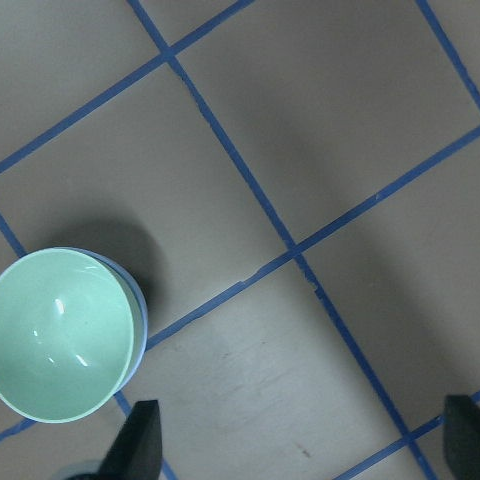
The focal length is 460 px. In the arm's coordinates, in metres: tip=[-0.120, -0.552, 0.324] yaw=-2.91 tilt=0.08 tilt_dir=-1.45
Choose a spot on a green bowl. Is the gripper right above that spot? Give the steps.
Green bowl: at (56, 337)
Going straight down, the gripper lands at: (274, 286)
Error right in the picture ~ -0.225 m
Error up in the picture ~ -0.044 m
Picture right, in the arm's axes = (cos(yaw), sin(yaw)) = (cos(-2.91), sin(-2.91)) = (-0.973, -0.230)
Picture up, in the arm's axes = (-sin(yaw), cos(yaw)) = (0.230, -0.973)
Move = error right * picture right + error up * picture up = -0.225 * (-0.973, -0.230) + (-0.044) * (0.230, -0.973) = (0.209, 0.095) m
Target = tip + move = (-0.120, -0.552) + (0.209, 0.095) = (0.089, -0.457) m
Distance to move = sqrt(0.209**2 + 0.095**2) = 0.230 m
Lined up (within 0.02 m)? 0.230 >= 0.02, so no
